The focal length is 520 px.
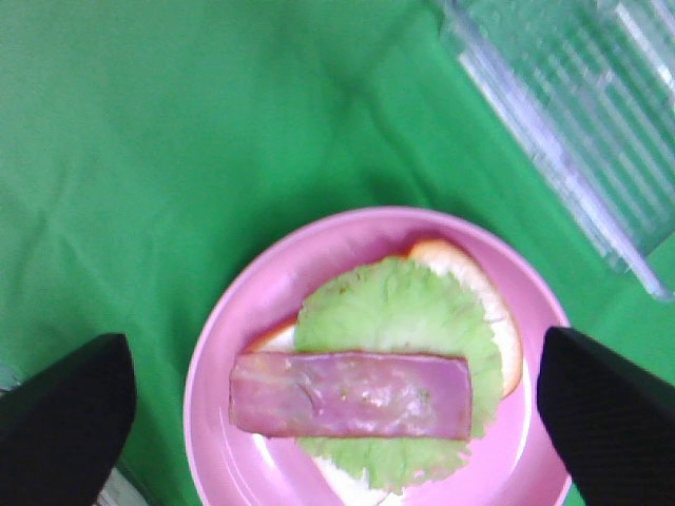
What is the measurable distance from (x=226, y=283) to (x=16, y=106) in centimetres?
15.0

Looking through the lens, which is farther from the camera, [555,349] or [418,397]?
[418,397]

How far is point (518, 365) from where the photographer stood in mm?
281

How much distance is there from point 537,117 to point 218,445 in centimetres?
23.7

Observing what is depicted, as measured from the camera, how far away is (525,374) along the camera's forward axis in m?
0.292

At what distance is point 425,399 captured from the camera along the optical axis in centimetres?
27.3

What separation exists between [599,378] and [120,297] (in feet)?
0.854

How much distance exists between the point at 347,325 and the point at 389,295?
0.027m

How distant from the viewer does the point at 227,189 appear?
0.968 feet

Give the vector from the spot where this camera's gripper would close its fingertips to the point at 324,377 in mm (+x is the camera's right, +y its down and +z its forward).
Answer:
(-6, 45, 150)

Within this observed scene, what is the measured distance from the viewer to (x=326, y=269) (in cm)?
28.8

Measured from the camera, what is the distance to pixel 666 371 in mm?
309

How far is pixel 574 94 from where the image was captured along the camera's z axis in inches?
11.76

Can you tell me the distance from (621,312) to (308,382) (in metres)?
0.187

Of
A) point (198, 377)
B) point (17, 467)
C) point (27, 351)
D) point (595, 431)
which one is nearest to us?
point (17, 467)

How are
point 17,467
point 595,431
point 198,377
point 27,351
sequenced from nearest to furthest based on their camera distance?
point 17,467
point 595,431
point 198,377
point 27,351

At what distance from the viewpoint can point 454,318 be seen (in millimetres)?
274

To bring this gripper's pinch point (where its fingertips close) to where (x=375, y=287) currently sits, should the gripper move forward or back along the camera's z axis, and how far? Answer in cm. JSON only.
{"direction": "forward", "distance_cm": 15.1}

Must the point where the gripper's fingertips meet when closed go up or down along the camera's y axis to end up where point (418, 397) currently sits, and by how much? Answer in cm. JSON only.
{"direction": "down", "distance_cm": 5.6}

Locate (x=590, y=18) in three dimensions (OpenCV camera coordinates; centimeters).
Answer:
(14.4, -12.0, 29.7)

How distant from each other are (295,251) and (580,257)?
165 mm

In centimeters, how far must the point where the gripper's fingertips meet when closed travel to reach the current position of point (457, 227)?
16.2

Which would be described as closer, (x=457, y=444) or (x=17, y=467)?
(x=17, y=467)

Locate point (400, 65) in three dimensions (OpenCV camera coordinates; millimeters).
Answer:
(37, -93, 295)

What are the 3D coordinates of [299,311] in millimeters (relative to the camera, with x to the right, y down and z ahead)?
(-20, 45, 289)

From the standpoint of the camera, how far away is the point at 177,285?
0.296m

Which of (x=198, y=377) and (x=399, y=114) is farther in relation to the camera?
(x=399, y=114)
